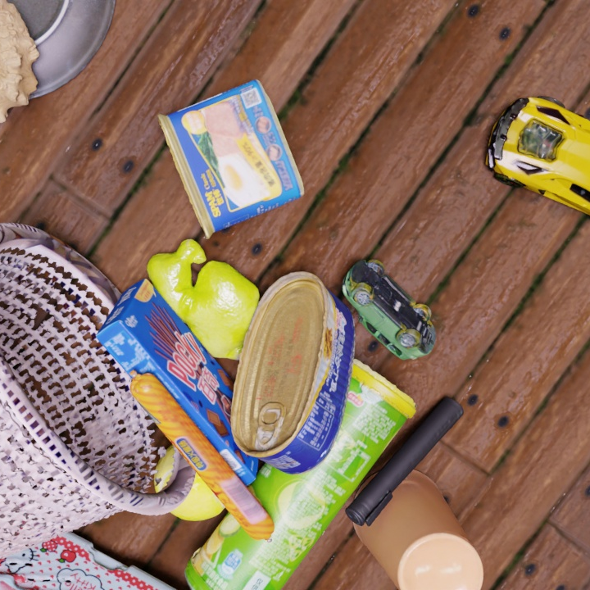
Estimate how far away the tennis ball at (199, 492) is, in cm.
59.9
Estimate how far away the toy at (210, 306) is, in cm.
60.5
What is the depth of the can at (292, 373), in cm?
56.5
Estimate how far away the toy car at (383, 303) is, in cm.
59.7
